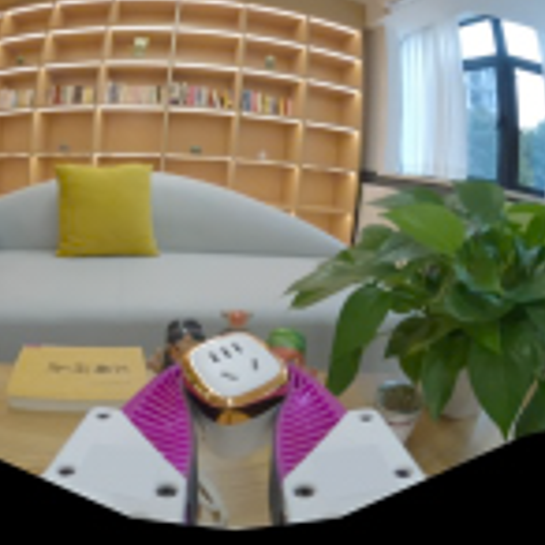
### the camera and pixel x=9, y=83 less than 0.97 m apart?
no

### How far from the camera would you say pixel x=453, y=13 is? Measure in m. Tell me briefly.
Around 1.69 m.

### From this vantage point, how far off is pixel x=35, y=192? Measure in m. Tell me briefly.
I'd say 1.04 m.

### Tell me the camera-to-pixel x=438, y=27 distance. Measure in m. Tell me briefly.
The depth is 1.93 m.

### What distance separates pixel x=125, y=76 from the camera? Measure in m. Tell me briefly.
Looks like 2.13 m.

